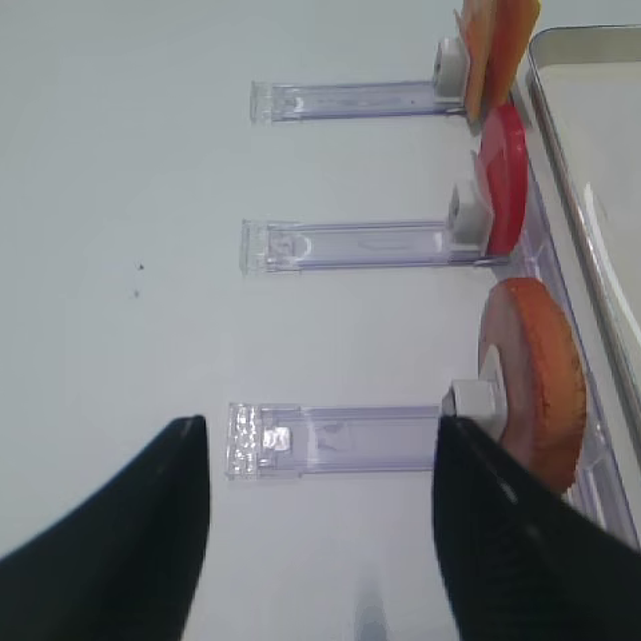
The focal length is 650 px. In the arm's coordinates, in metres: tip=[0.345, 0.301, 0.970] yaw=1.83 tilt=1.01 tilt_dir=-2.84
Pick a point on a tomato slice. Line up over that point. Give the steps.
Tomato slice: pixel (502, 180)
Going straight down, the gripper lands at: (351, 629)
Gap right in the image ≈ 0.090 m
Gap up in the image ≈ 0.199 m
Image right, in the arm's axes = (cos(yaw), sin(yaw)) = (cos(1.83), sin(1.83)) = (-0.256, 0.967)
Image up, in the arm's axes = (-sin(yaw), cos(yaw)) = (-0.967, -0.256)
Move = gap right × image right + gap up × image up = 0.090 × (-0.256, 0.967) + 0.199 × (-0.967, -0.256) = (-0.215, 0.036) m
New position = tip + move = (0.345, 0.301) + (-0.215, 0.036) = (0.130, 0.337) m
Distance to move = √((-0.215)² + 0.036²) = 0.218 m
Lined up to begin with (within 0.02 m)? 0.218 ≥ 0.02, so no
